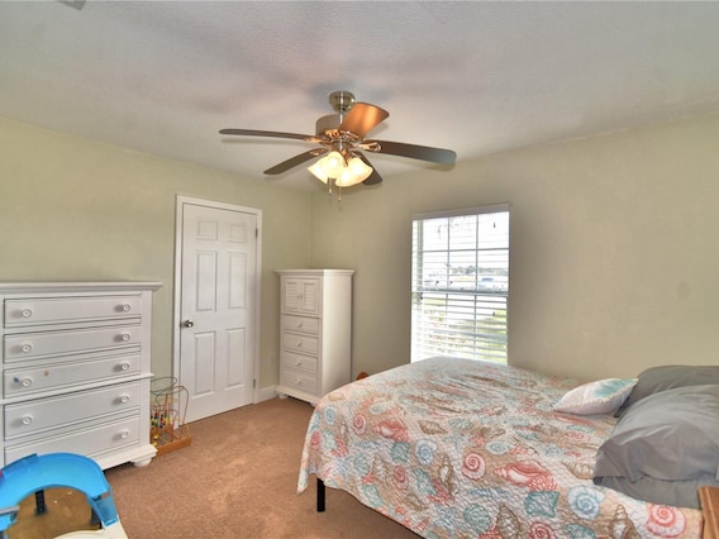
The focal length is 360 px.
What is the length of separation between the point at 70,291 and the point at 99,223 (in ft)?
2.48

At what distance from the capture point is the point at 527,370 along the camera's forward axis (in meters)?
2.77

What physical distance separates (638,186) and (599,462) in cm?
194

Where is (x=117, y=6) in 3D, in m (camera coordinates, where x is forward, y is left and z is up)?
(1.41, 0.92, 1.00)

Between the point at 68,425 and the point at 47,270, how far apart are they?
1.10 meters

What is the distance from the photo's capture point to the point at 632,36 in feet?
4.90

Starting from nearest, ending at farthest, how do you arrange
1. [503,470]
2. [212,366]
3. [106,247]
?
[503,470] → [106,247] → [212,366]

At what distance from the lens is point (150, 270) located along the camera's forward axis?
10.4 feet

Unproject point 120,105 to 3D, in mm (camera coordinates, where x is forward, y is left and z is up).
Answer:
(2248, 1449, 999)

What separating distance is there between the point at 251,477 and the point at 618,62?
3.19m

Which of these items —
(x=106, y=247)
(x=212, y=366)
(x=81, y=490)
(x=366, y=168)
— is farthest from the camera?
(x=212, y=366)

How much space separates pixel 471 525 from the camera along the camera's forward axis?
1.49m

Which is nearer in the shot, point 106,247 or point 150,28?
point 150,28

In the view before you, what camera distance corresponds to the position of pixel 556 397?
2123 mm

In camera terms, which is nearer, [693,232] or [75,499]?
[75,499]

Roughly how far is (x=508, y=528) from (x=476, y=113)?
216 cm

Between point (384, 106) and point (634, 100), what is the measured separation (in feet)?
4.72

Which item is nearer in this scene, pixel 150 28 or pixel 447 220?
pixel 150 28

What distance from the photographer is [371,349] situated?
12.5 ft

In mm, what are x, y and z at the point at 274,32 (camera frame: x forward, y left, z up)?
(1525, 354, 990)

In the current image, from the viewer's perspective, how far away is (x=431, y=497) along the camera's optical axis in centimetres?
162

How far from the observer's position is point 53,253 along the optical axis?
2677 millimetres

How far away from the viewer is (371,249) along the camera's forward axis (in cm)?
386
